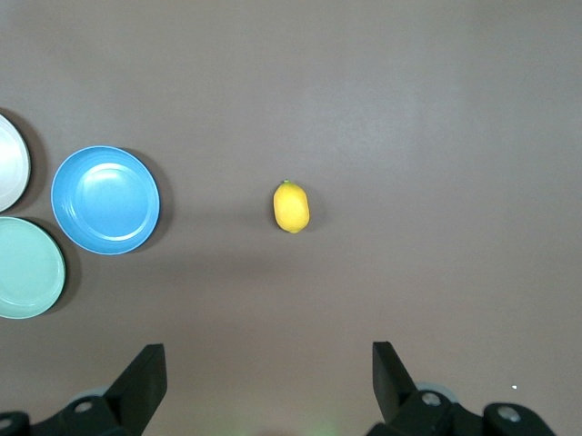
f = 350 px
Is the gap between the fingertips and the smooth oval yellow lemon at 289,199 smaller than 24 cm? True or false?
false
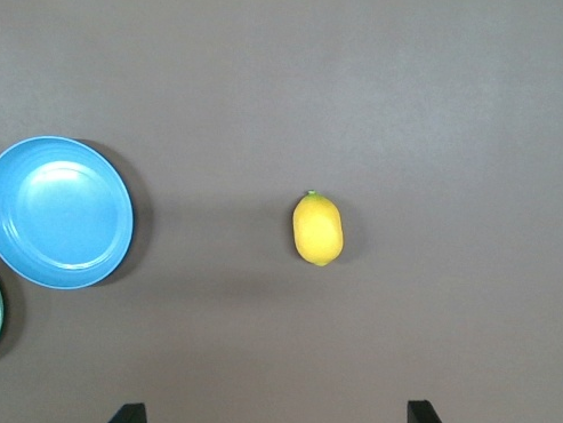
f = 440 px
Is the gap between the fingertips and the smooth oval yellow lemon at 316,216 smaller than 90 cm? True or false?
true
